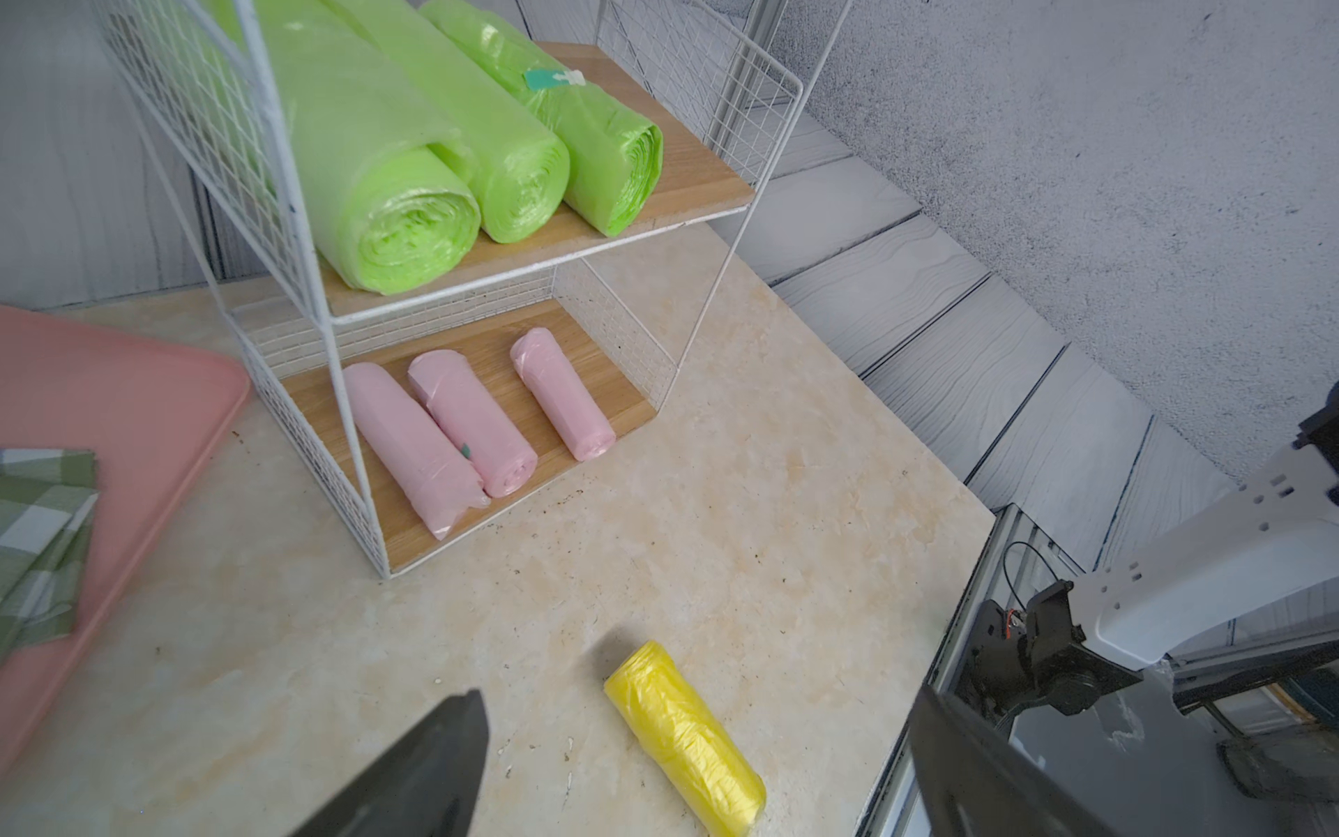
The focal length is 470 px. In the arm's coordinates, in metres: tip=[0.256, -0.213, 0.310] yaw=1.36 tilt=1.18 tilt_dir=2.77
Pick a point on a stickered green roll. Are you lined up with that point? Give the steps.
Stickered green roll: at (611, 137)
Where the gripper would land, going straight down: (520, 805)
Error right in the picture: about -0.039 m, after correcting for the viewing angle (in raw pixels, the point is right of the landing spot)
Error up in the picture: about 0.223 m
Picture right, in the arm's axes = (cos(yaw), sin(yaw)) = (cos(1.36), sin(1.36)) = (0.209, 0.978)
Picture up, in the arm's axes = (-sin(yaw), cos(yaw)) = (-0.978, 0.209)
Move = error right * picture right + error up * picture up = -0.039 * (0.209, 0.978) + 0.223 * (-0.978, 0.209) = (-0.226, 0.008) m
Goal = tip + move = (0.256, -0.213) + (-0.226, 0.008) = (0.030, -0.205) m
Length of the move = sqrt((-0.226)^2 + 0.008^2) = 0.226 m
Lined up (within 0.02 m)? 0.226 >= 0.02, so no
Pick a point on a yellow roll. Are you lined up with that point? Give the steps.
Yellow roll: at (681, 734)
Where the gripper would land, going straight down: (520, 805)
Error right in the picture: about 0.096 m
Error up in the picture: about 0.038 m
Picture right, in the arm's axes = (cos(yaw), sin(yaw)) = (cos(1.36), sin(1.36)) = (0.209, 0.978)
Picture up, in the arm's axes = (-sin(yaw), cos(yaw)) = (-0.978, 0.209)
Move = error right * picture right + error up * picture up = 0.096 * (0.209, 0.978) + 0.038 * (-0.978, 0.209) = (-0.017, 0.102) m
Goal = tip + move = (0.256, -0.213) + (-0.017, 0.102) = (0.239, -0.111) m
Length of the move = sqrt((-0.017)^2 + 0.102^2) = 0.103 m
Lined up (within 0.02 m)? 0.103 >= 0.02, so no
